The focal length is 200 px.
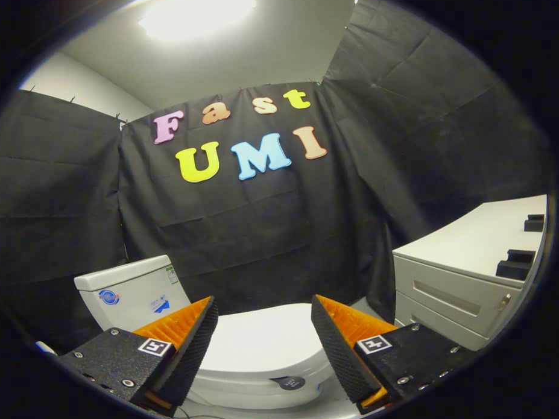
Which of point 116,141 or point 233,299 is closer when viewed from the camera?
point 233,299

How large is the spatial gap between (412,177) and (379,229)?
0.41m

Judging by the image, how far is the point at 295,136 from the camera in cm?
137.2

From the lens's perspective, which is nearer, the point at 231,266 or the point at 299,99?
the point at 231,266

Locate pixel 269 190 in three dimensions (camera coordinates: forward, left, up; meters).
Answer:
(1.243, 0.060, 0.140)

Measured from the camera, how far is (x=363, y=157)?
1084 mm

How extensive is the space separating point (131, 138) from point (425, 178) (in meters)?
2.16

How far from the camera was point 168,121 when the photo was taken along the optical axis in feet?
4.68

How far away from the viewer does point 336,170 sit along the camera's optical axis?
1.28 meters

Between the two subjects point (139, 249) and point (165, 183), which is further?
point (165, 183)

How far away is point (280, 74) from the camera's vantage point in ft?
7.77

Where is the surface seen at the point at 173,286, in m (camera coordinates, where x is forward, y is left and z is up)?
(0.519, 0.333, -0.281)

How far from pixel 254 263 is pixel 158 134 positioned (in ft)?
4.79

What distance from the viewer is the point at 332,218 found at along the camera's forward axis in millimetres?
1205

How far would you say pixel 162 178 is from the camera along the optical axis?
1230 millimetres

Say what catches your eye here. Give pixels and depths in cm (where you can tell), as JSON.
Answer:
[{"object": "small dark round sticker", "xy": [290, 383]}, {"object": "white tank", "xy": [132, 291], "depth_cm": 35.7}, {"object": "white cabinet", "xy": [457, 281]}]

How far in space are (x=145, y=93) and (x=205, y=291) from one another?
3.63 metres

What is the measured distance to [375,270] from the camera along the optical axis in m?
1.02
